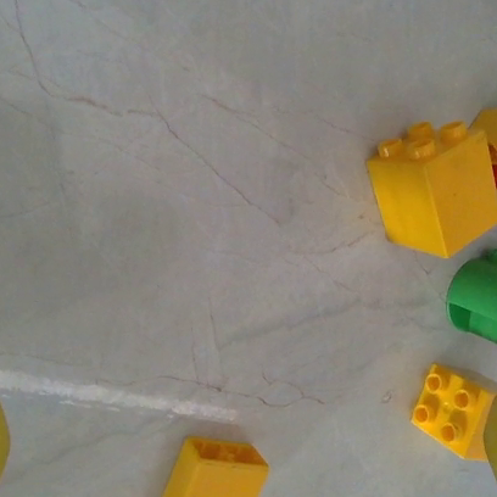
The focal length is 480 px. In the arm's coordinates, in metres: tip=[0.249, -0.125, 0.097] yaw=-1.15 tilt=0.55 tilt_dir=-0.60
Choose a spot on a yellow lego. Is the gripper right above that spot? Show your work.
Yellow lego: pixel (213, 485)
Going straight down, the gripper lands at: (135, 308)
Error right in the image ≈ 0.021 m
Error up in the image ≈ -0.068 m
Image right, in the arm's axes = (cos(yaw), sin(yaw)) = (cos(-1.15), sin(-1.15)) = (0.408, -0.913)
Image up, in the arm's axes = (-sin(yaw), cos(yaw)) = (0.913, 0.408)
Move = error right × image right + error up × image up = 0.021 × (0.408, -0.913) + (-0.068) × (0.913, 0.408) = (-0.054, -0.047) m
Goal = tip + move = (0.249, -0.125) + (-0.054, -0.047) = (0.195, -0.172) m
Length of the move = √((-0.054)² + (-0.047)²) = 0.072 m
Lined up (within 0.02 m)? 0.072 ≥ 0.02, so no
